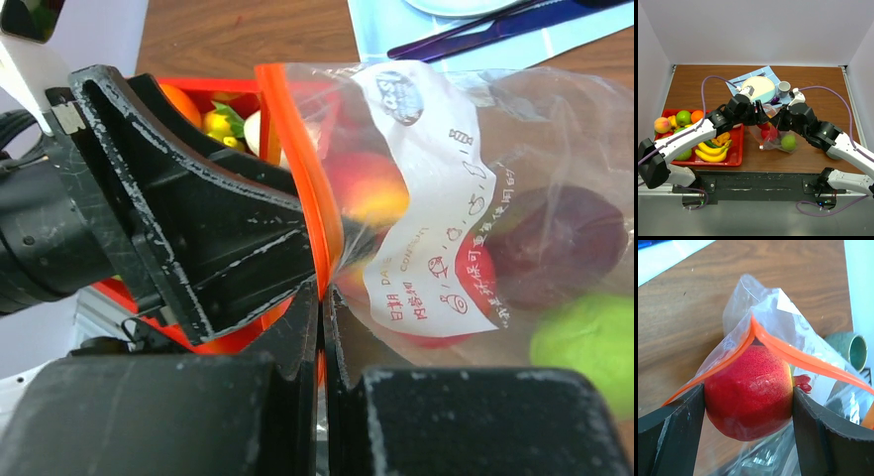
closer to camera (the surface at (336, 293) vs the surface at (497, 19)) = surface at (336, 293)
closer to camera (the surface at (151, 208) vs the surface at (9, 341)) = surface at (151, 208)
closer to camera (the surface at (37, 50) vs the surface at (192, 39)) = surface at (37, 50)
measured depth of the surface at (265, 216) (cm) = 14.9
